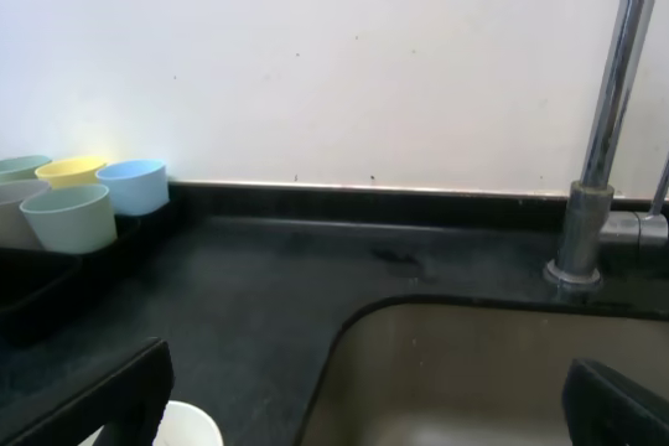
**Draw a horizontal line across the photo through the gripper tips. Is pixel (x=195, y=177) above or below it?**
above

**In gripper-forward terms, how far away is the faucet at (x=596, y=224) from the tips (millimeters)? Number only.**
255

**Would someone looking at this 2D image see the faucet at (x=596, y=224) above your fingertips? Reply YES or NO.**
YES

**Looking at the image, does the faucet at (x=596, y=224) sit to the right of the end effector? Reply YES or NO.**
YES

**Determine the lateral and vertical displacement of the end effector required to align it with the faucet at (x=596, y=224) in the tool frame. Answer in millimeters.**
right by 203, down by 99

